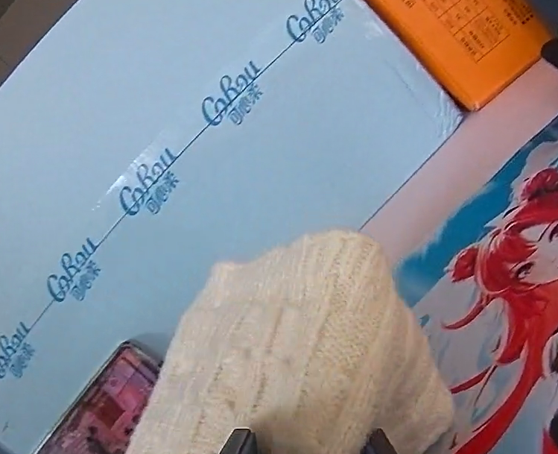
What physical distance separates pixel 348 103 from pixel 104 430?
0.315 metres

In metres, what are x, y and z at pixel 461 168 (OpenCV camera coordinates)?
(0.124, -0.043, 0.367)

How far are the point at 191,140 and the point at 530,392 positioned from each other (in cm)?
29.4

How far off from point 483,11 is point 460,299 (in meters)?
0.266

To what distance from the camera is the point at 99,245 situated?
0.397 metres

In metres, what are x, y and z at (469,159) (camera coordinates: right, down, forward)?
(0.130, -0.049, 0.367)

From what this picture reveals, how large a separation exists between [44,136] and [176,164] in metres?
0.102

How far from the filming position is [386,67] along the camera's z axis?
41.3cm

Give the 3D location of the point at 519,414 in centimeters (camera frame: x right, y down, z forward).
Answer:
(8.3, 6.3, 17.1)

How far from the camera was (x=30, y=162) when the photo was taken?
38.0 centimetres

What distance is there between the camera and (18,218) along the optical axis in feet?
1.262

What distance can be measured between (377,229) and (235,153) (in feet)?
0.383

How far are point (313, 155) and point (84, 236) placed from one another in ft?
0.587

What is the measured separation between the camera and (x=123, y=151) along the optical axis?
39.0cm

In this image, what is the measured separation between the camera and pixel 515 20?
0.400 meters

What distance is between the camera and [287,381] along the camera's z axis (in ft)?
0.403

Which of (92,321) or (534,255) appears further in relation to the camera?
(92,321)

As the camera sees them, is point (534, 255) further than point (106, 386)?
No

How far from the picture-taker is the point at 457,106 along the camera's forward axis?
1.417ft

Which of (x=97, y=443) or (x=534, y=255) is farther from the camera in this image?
(x=97, y=443)

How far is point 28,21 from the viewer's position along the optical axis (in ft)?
12.269
